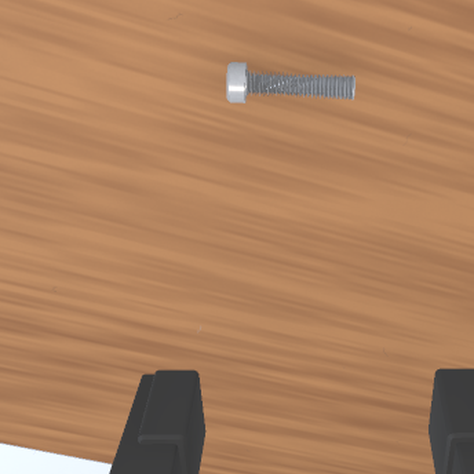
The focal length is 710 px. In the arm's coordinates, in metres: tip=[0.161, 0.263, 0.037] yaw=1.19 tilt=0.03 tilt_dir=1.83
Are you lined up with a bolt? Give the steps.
Bolt: at (284, 84)
Going straight down, the gripper lands at: (306, 113)
Gap right in the picture ≈ -0.007 m
Gap up in the picture ≈ 0.014 m
Picture right, in the arm's axes = (cos(yaw), sin(yaw)) = (cos(1.19), sin(1.19)) = (0.372, 0.928)
Picture up, in the arm's axes = (-sin(yaw), cos(yaw)) = (-0.928, 0.372)
Move = gap right × picture right + gap up × picture up = -0.007 × (0.372, 0.928) + 0.014 × (-0.928, 0.372) = (-0.016, -0.001) m
Target = tip + move = (0.161, 0.263) + (-0.016, -0.001) = (0.145, 0.262) m
Length of the move = √((-0.016)² + (-0.001)²) = 0.016 m
Lined up (within 0.02 m)? 0.016 < 0.02, so yes
